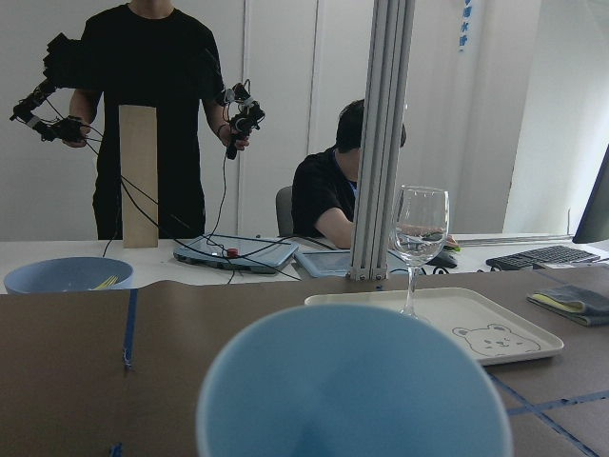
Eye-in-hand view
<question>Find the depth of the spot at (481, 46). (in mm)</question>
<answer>2508 mm</answer>
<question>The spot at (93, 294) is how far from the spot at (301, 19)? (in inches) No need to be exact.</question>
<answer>89 in</answer>
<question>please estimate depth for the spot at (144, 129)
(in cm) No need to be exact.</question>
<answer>120 cm</answer>
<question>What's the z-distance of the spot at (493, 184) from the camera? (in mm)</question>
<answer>2510 mm</answer>
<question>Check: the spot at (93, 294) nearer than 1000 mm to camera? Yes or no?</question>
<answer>Yes</answer>
